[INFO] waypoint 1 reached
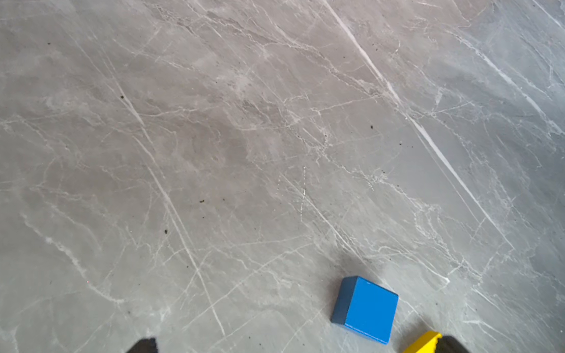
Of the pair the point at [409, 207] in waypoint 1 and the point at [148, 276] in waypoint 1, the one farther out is the point at [409, 207] in waypoint 1.
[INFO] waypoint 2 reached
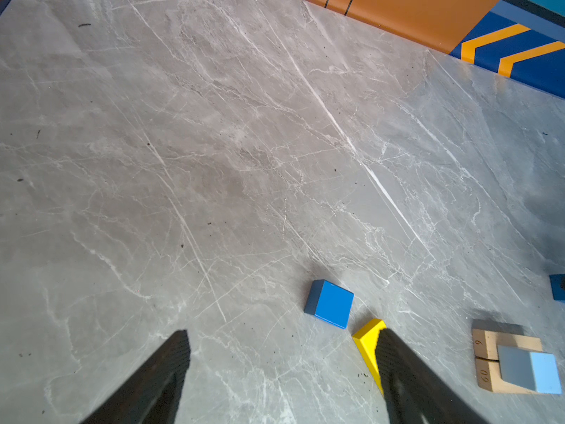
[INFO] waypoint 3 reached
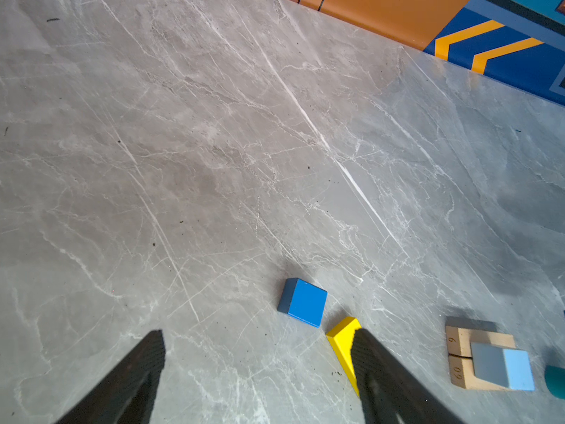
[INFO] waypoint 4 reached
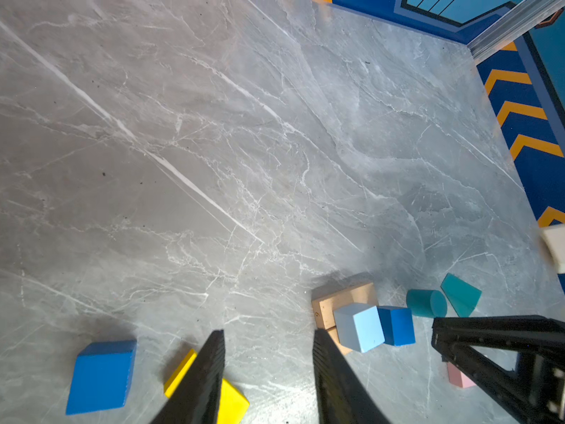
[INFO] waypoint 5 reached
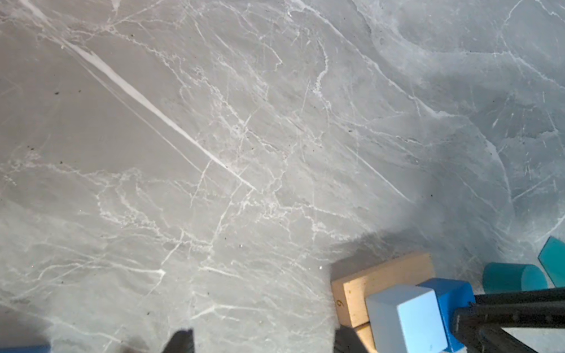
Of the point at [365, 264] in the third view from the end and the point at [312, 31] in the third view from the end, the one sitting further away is the point at [312, 31] in the third view from the end.
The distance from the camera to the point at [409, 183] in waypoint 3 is 323 mm.
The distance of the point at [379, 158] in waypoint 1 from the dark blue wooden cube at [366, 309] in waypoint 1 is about 117 mm.
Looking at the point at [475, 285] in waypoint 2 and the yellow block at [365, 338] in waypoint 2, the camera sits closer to the yellow block at [365, 338] in waypoint 2.
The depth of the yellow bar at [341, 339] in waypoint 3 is 224 mm.
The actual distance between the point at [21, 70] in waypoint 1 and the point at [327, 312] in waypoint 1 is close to 274 mm.
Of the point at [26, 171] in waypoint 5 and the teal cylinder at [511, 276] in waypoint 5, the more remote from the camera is the teal cylinder at [511, 276] in waypoint 5.
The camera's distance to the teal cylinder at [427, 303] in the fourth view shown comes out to 286 mm.
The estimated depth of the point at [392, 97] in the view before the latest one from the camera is 395 mm.
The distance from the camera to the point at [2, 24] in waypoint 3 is 207 mm.
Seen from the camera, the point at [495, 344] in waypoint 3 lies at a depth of 280 mm.
